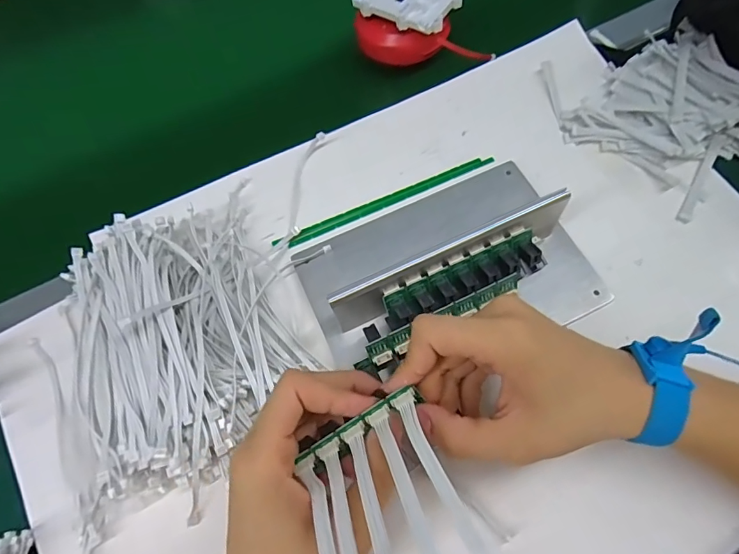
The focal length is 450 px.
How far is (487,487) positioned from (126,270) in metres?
0.282

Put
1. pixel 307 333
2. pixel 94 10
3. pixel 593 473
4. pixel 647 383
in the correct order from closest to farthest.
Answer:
pixel 647 383, pixel 593 473, pixel 307 333, pixel 94 10

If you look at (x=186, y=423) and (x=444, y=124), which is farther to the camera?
(x=444, y=124)

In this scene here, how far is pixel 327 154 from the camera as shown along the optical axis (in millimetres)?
396

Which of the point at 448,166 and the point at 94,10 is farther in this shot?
the point at 94,10

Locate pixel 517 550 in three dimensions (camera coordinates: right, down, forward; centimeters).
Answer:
(9.0, 16.7, 27.0)

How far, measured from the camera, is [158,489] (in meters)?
0.292

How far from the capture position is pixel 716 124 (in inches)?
13.84

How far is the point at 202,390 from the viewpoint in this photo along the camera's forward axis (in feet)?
0.953

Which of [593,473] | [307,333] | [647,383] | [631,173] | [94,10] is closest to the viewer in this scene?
[647,383]

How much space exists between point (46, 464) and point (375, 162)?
32.3 centimetres

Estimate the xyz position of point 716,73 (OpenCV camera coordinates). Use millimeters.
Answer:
(297, -174, 366)

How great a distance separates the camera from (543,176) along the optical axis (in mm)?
375

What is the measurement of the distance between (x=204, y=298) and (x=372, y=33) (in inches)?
11.25

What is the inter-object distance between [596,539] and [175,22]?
0.792 metres

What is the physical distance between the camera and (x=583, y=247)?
0.345 m

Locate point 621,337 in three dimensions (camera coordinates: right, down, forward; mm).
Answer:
(182, 44, 314)

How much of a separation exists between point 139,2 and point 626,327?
0.743 meters

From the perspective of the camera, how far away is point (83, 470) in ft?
0.981

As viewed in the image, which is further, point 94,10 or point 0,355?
point 94,10

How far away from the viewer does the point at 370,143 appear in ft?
1.309

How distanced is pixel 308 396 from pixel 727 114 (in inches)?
15.74

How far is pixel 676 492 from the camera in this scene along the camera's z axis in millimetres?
263
